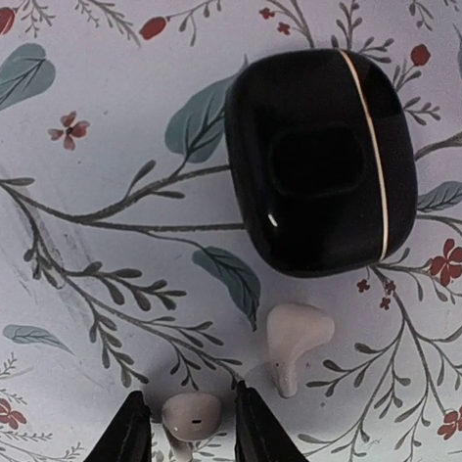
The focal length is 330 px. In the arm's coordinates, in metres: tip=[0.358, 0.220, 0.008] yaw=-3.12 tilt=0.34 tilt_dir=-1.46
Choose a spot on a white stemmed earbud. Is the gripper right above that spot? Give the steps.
White stemmed earbud: at (298, 327)
Where the gripper would land: (191, 404)
Gap right in the picture: about 0.030 m
Gap up in the picture: about 0.027 m
Picture right, in the arm's axes = (cos(yaw), sin(yaw)) = (cos(-3.12), sin(-3.12)) = (-1.000, -0.022)
Picture up, in the arm's axes = (-sin(yaw), cos(yaw)) = (0.022, -1.000)
Move = gap right * picture right + gap up * picture up = 0.030 * (-1.000, -0.022) + 0.027 * (0.022, -1.000) = (-0.029, -0.028) m
Goal = tip + move = (0.358, 0.220) + (-0.029, -0.028) = (0.329, 0.192) m
Length of the move = sqrt((-0.029)^2 + (-0.028)^2) = 0.040 m
Lined up (within 0.02 m)? 0.040 >= 0.02, so no
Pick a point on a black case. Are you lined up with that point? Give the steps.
Black case: at (321, 157)
Where the gripper would land: (191, 404)
Gap right in the picture: about 0.029 m
Gap up in the picture: about 0.070 m
Picture right, in the arm's axes = (cos(yaw), sin(yaw)) = (cos(-3.12), sin(-3.12)) = (-1.000, -0.022)
Picture up, in the arm's axes = (-sin(yaw), cos(yaw)) = (0.022, -1.000)
Move = gap right * picture right + gap up * picture up = 0.029 * (-1.000, -0.022) + 0.070 * (0.022, -1.000) = (-0.027, -0.071) m
Goal = tip + move = (0.358, 0.220) + (-0.027, -0.071) = (0.331, 0.149) m
Length of the move = sqrt((-0.027)^2 + (-0.071)^2) = 0.076 m
Lined up (within 0.02 m)? 0.076 >= 0.02, so no
